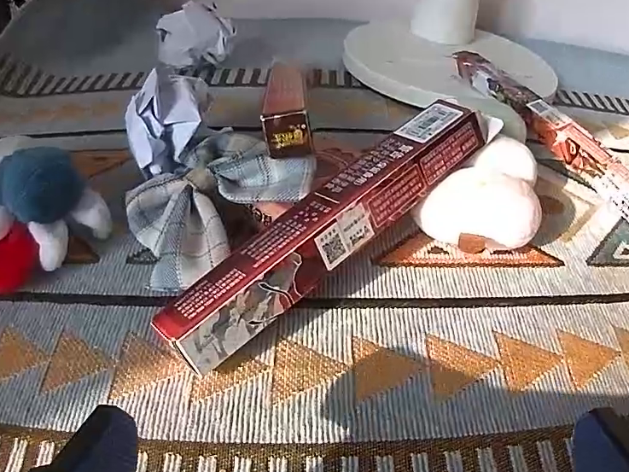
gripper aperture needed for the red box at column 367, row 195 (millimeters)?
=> Around 26 millimeters across.
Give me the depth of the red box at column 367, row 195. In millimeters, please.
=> I'd say 188 millimeters.
